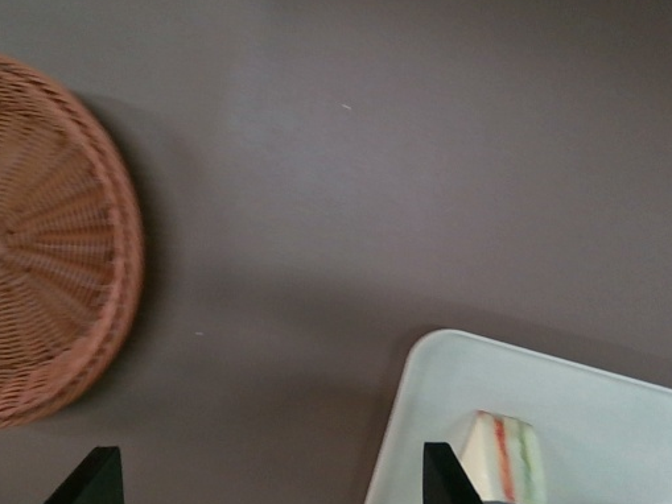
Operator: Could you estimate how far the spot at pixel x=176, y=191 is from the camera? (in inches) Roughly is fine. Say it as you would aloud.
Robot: Sixteen inches
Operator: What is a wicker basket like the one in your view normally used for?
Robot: It is normally used for holding or serving things such as bread or fruit.
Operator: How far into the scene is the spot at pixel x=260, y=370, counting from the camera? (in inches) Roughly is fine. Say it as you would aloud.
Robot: Seventeen inches
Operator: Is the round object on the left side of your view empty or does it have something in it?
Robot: The visible part is empty.
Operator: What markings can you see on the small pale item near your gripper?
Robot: It has a reddish-orange stripe and a pale green stripe running along it.
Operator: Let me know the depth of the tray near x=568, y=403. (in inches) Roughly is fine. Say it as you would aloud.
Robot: Sixteen inches
